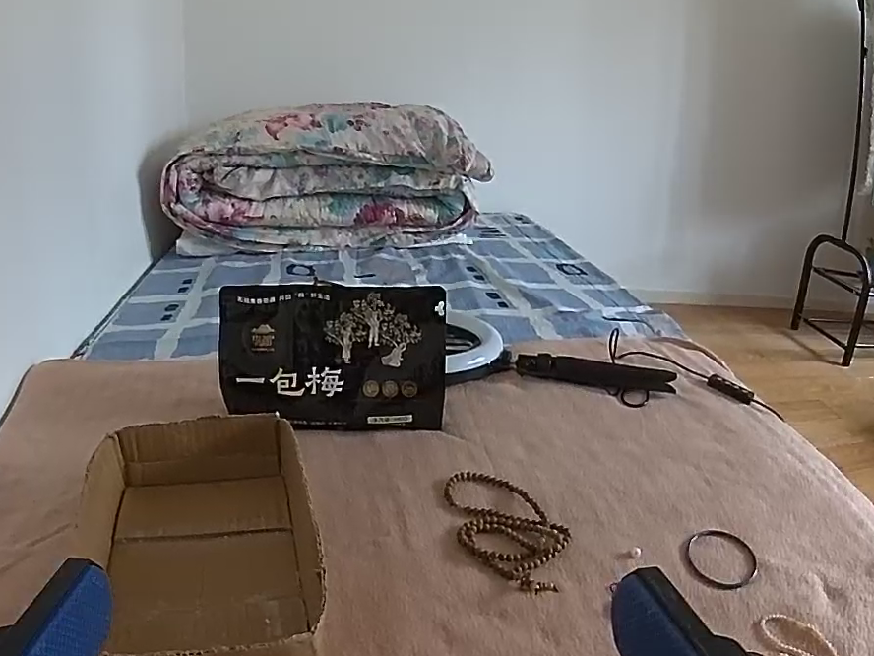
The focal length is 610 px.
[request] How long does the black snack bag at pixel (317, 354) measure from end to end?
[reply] 235 mm
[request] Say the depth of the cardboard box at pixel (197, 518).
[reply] 504 mm
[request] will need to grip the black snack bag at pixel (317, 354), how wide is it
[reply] 149 mm
